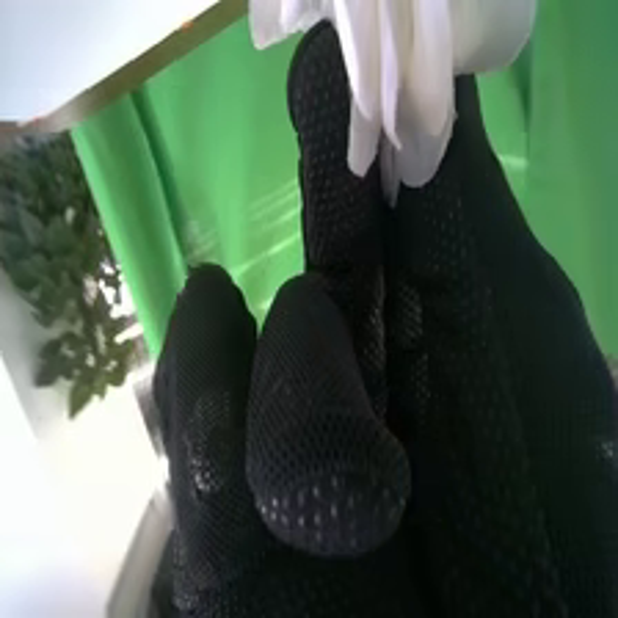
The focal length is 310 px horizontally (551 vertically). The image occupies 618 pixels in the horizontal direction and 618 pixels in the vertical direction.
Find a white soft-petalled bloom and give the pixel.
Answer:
[401,62]

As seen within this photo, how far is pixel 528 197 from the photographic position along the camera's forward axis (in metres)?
1.114

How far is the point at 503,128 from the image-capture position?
110.0 centimetres

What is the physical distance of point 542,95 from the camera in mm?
1036
